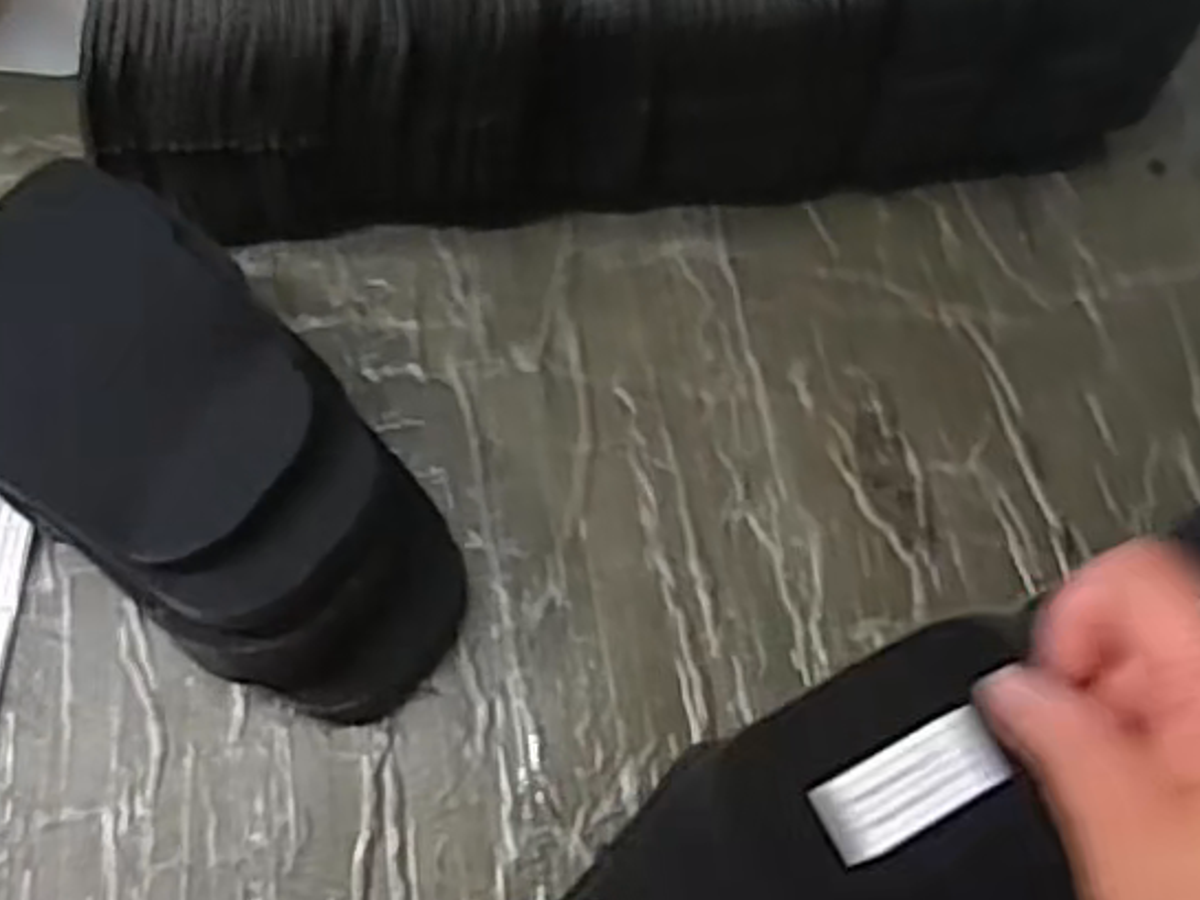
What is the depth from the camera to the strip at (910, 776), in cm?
31.9
